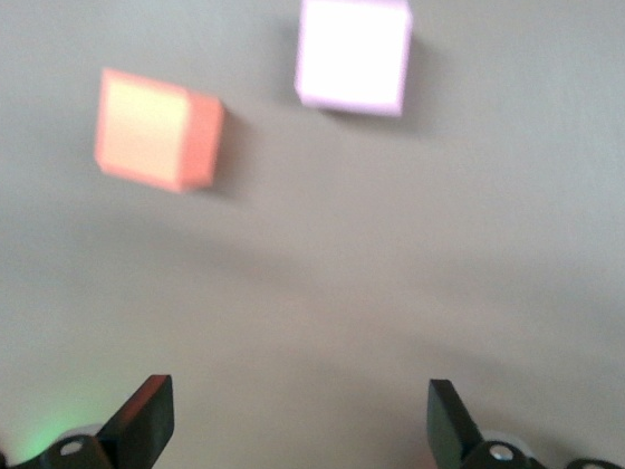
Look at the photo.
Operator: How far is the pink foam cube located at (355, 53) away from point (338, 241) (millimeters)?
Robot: ~146 mm.
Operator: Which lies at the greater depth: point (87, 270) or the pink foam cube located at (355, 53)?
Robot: Point (87, 270).
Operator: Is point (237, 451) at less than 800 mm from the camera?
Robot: Yes.
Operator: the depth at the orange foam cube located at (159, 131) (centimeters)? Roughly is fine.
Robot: ~29 cm.
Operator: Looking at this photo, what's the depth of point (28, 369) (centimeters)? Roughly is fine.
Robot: ~43 cm.
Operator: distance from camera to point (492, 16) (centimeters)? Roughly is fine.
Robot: ~30 cm.
